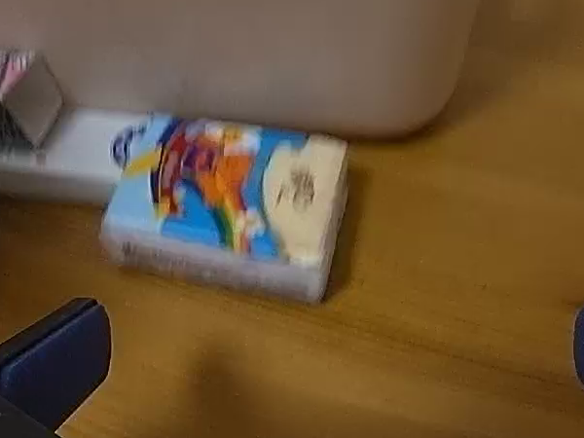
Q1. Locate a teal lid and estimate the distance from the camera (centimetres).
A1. The camera can't see the teal lid from here.

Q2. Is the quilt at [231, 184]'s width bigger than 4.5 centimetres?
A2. I don't see the quilt anywhere in the frame.

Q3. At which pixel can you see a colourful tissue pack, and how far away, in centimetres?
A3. [232, 205], 20 centimetres

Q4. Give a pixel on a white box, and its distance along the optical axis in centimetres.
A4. [56, 162], 22 centimetres

